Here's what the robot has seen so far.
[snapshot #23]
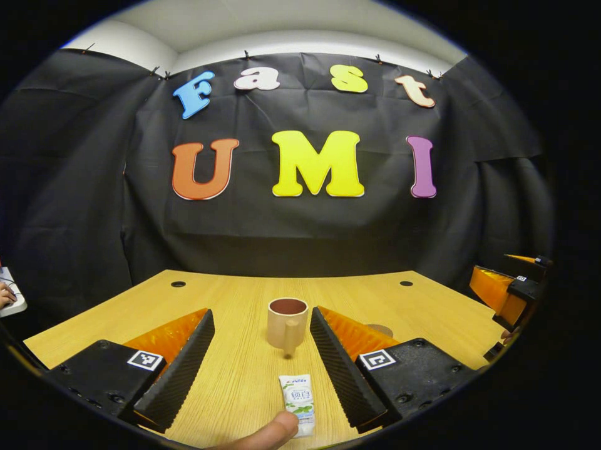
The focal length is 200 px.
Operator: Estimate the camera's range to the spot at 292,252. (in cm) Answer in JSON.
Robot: {"value_cm": 74.9}
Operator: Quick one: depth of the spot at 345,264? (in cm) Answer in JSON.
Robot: {"value_cm": 78.1}
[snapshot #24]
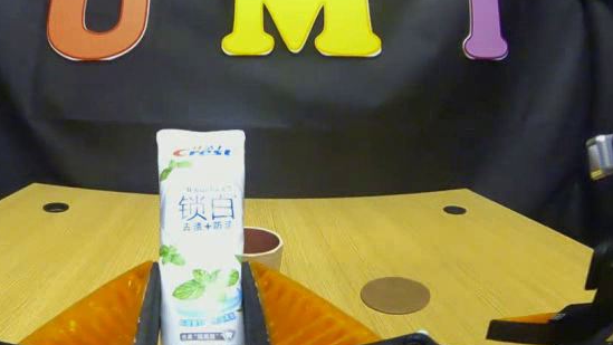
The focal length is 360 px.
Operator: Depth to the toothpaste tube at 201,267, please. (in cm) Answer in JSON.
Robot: {"value_cm": 12.0}
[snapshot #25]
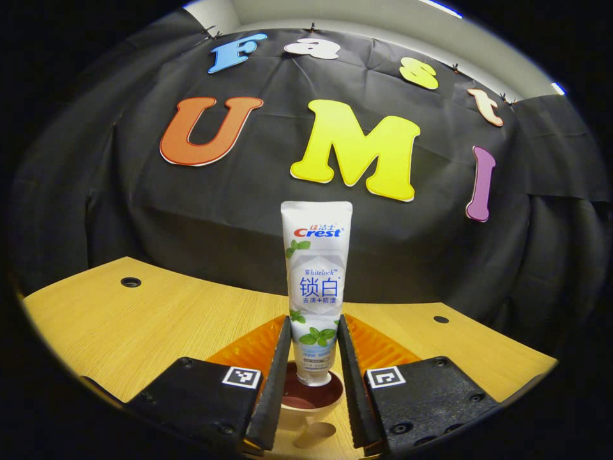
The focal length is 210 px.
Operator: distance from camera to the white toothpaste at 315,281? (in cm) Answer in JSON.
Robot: {"value_cm": 11.7}
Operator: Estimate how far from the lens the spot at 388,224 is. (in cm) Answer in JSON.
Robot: {"value_cm": 49.2}
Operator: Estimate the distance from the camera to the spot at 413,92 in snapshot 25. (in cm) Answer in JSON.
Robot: {"value_cm": 48.0}
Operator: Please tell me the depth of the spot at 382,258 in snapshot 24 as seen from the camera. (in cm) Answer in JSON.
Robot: {"value_cm": 54.5}
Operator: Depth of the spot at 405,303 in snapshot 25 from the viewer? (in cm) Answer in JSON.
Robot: {"value_cm": 56.3}
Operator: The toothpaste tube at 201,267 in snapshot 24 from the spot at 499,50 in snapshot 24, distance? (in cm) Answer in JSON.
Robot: {"value_cm": 88.7}
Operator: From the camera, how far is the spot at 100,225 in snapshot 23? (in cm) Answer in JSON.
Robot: {"value_cm": 46.4}
